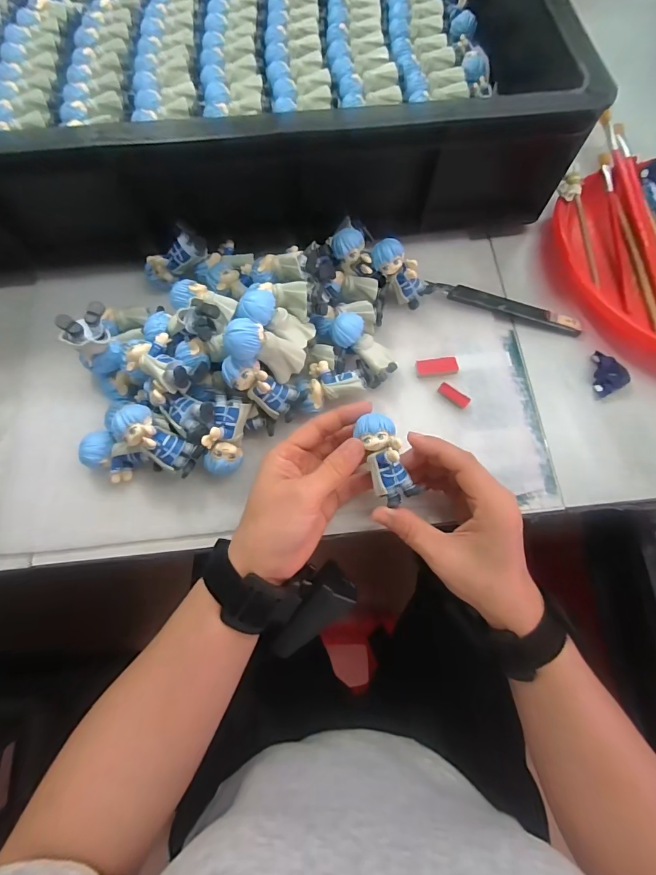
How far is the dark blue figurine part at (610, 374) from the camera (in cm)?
35.6
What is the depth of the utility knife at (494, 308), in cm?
37.1
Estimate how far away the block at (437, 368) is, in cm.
35.3
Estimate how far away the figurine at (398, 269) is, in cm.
34.8
